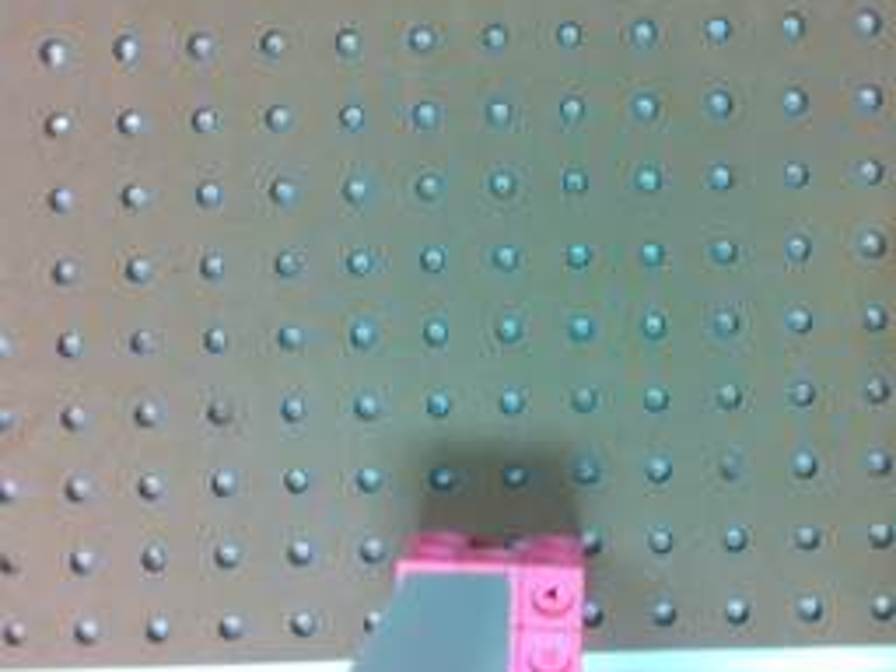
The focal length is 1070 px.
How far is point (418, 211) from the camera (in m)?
0.371
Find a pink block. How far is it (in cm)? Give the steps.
Position in the image: (551, 568)
Opposite edges: (523, 582), (582, 582)
Size in pixels = 582 - 523 = 59 px
True size ≈ 1.9 cm
Depth = focal length × true size / size in pixels = 1070 × 1.9 / 59 = 34.5 cm
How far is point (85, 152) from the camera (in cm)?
37.1
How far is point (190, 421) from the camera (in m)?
0.374
